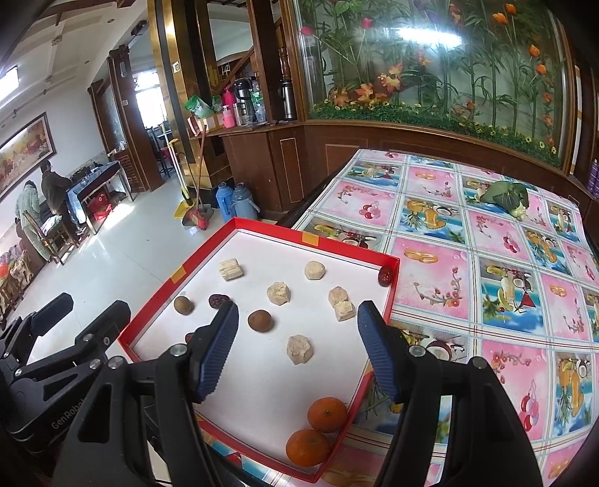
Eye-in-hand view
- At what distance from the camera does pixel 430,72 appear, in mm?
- The depth is 822 millimetres.
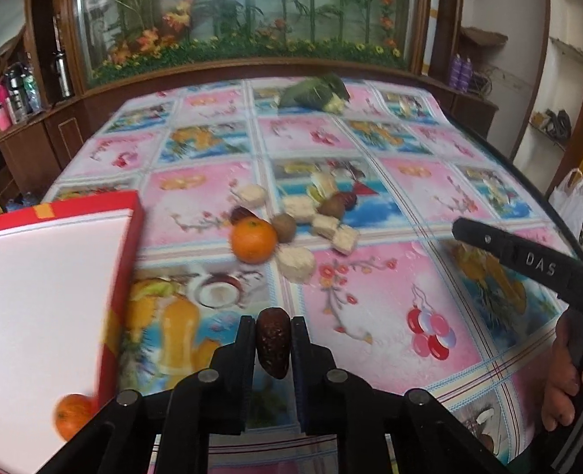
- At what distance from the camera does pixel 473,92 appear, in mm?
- The depth is 1170 millimetres.
